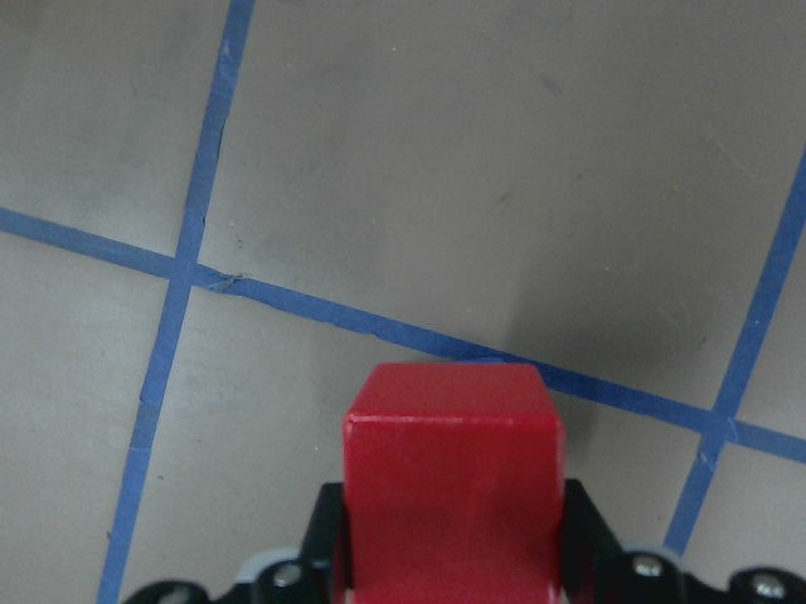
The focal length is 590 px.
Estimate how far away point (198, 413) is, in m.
0.262
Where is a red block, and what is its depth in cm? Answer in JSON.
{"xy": [455, 477], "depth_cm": 14.0}
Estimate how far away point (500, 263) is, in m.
0.244
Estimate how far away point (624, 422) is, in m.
0.249
